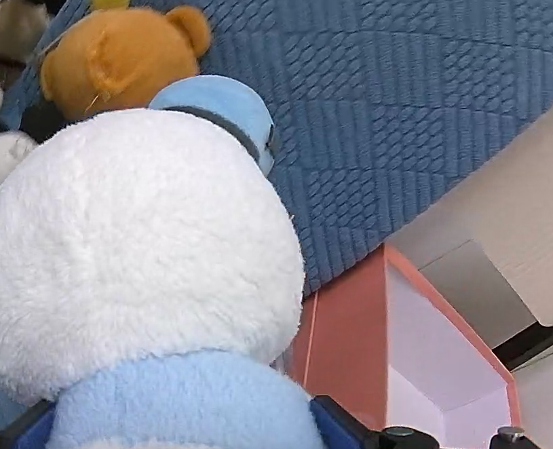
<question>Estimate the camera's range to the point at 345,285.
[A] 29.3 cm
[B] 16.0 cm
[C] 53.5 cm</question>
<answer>[C] 53.5 cm</answer>
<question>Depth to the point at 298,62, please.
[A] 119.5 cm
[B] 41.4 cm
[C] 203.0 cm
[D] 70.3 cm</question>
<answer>[B] 41.4 cm</answer>
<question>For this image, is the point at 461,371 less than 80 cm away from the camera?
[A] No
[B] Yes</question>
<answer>[B] Yes</answer>
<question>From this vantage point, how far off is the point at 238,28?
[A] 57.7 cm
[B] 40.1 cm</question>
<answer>[B] 40.1 cm</answer>
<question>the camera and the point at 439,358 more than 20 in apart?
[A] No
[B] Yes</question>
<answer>[B] Yes</answer>
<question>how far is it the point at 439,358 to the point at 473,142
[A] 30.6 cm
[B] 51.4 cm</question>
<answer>[A] 30.6 cm</answer>
